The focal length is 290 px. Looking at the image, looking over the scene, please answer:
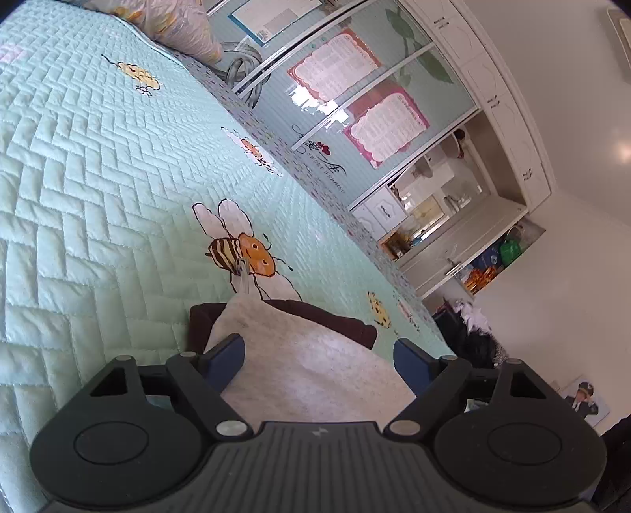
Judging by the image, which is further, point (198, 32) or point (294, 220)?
point (198, 32)

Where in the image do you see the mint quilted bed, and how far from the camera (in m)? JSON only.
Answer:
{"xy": [98, 177], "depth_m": 0.144}

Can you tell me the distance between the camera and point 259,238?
0.30 m

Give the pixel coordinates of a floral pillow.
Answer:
[177, 28]

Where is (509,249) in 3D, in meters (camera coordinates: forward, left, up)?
(2.564, -1.934, 0.237)

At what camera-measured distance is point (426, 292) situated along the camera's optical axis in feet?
9.27

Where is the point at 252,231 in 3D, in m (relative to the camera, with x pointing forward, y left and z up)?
(0.299, 0.069, 0.043)

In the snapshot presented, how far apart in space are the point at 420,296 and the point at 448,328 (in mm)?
911

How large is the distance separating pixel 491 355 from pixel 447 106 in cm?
202.9

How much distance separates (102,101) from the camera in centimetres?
19.1

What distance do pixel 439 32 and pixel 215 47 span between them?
1.93 m

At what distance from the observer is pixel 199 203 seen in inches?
9.52

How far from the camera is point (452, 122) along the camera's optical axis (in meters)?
2.15

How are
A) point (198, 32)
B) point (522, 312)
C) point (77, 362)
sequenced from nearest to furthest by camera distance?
point (77, 362)
point (198, 32)
point (522, 312)

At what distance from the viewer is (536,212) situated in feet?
8.56

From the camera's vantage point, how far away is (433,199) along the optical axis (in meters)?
3.25

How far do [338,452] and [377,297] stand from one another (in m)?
0.55

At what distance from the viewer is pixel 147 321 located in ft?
0.40

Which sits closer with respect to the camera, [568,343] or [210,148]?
[210,148]
